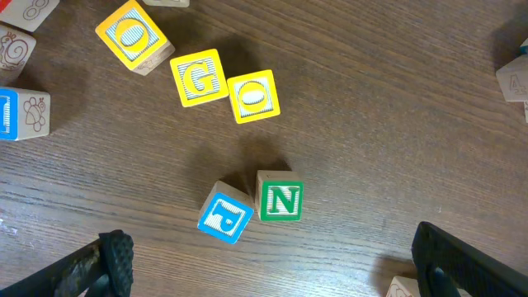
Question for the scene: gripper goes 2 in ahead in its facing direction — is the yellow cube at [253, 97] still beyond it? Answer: yes
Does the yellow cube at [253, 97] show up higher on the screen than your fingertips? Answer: yes
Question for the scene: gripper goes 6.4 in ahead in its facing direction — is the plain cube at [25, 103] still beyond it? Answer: no
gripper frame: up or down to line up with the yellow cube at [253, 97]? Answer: up
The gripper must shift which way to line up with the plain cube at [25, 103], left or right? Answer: left
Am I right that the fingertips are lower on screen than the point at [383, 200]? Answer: yes
